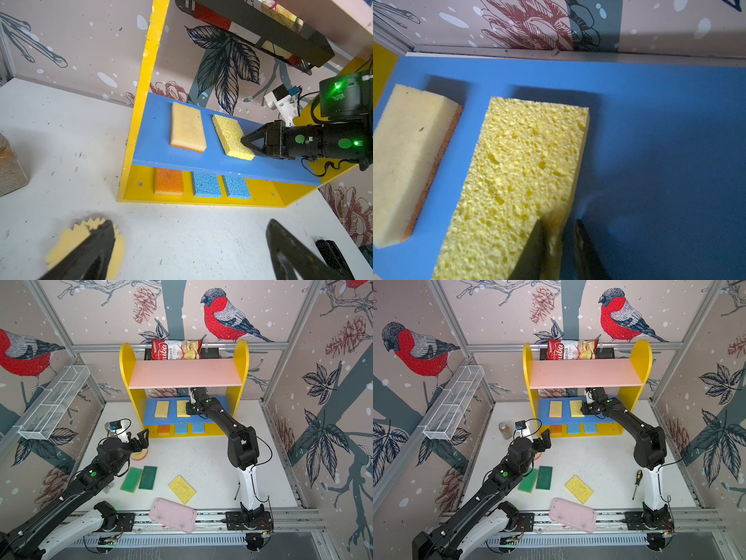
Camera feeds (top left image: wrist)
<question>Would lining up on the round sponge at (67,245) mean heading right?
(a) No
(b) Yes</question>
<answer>a</answer>
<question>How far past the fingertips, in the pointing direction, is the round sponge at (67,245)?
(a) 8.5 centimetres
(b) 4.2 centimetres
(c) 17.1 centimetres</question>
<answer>a</answer>
